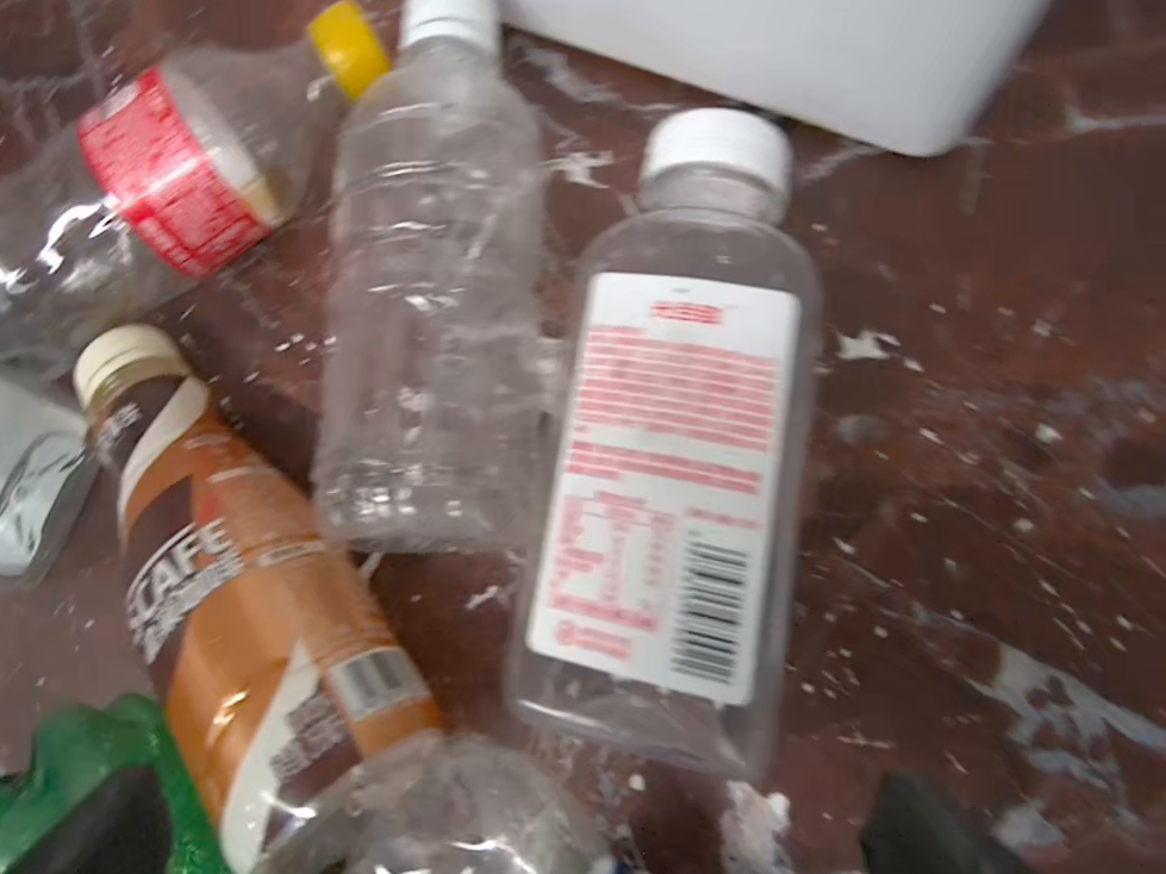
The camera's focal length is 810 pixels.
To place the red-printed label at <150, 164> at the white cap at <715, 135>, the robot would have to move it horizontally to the right in the image.
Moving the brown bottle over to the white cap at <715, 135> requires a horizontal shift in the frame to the right.
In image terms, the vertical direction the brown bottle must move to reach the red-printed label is up.
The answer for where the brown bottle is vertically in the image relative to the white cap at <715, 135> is down.
